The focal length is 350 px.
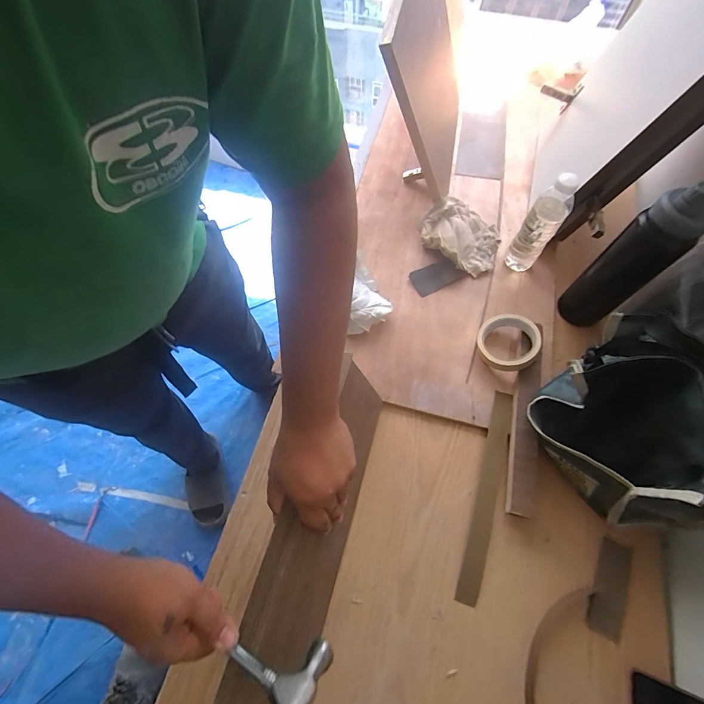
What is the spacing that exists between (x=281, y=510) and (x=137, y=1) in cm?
40.1

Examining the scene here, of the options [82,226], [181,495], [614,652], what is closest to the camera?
[82,226]

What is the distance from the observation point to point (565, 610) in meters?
0.46

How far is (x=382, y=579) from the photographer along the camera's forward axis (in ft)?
1.58

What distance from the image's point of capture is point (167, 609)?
31.0cm

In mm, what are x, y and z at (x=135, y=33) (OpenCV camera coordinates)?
(-106, -156, 174)

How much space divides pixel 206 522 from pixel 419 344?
85.6 cm

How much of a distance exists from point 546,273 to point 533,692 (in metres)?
0.64

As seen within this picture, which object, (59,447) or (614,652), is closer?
(614,652)

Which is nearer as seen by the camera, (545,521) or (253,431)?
(545,521)

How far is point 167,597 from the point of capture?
0.32 meters

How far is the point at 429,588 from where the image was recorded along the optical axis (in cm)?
47.8

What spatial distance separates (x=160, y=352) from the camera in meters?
0.56

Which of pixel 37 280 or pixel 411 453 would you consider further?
pixel 411 453

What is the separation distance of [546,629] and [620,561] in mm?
133

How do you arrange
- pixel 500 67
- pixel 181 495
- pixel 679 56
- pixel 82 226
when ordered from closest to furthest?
pixel 82 226 → pixel 679 56 → pixel 181 495 → pixel 500 67

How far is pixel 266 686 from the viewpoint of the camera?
0.31 metres

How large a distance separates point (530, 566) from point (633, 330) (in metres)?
0.34

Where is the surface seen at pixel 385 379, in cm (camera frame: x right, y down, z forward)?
(5.6, 4.6, 58.6)

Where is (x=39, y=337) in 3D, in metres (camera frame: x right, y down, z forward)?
(-0.249, -0.011, 0.283)

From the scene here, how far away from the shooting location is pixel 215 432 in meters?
1.16

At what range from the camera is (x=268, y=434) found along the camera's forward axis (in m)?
0.56

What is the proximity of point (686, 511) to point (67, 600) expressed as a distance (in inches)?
25.01
